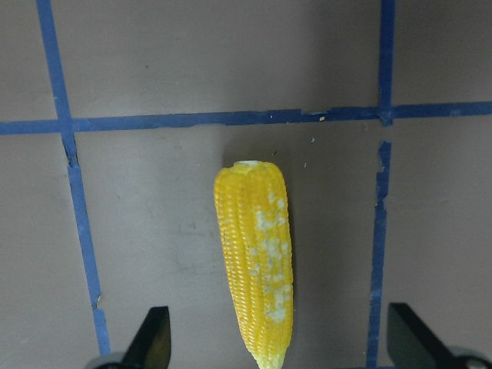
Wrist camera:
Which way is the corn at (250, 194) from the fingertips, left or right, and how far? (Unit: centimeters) Relative to the jaws, the side-to-side position of the corn at (250, 194) is 1.2 centimeters left.
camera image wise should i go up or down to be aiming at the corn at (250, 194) Per the wrist feed, pointing the jaws at the corn at (250, 194) needs a move up.
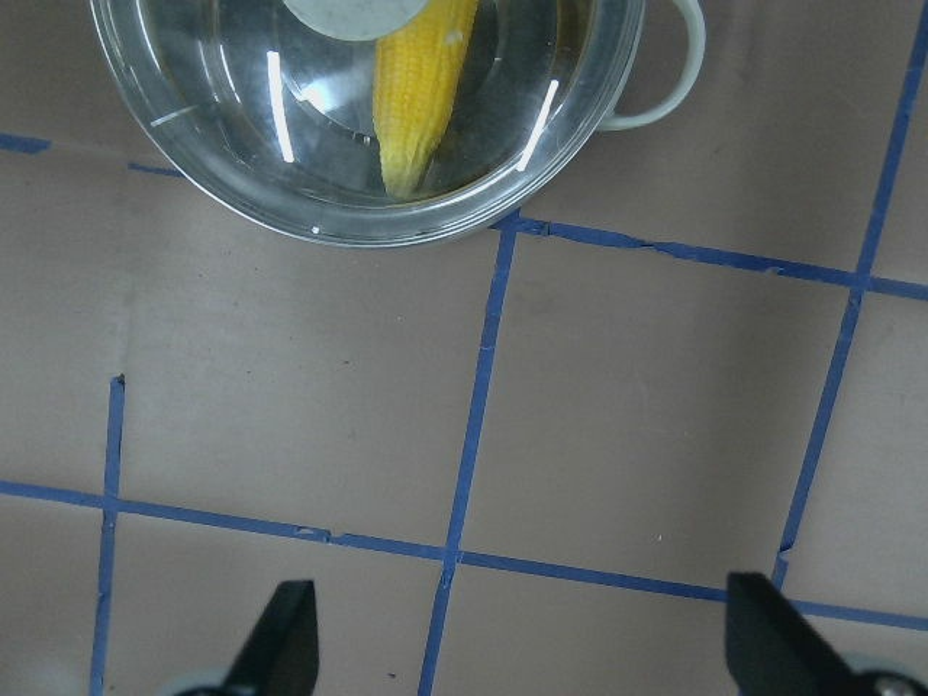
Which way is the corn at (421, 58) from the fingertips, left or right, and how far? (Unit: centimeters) Relative to the jaws, the side-to-side position of the corn at (421, 58) is 3.5 centimeters left.
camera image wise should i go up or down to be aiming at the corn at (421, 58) Per the wrist feed, pointing the jaws at the corn at (421, 58) needs a move up.
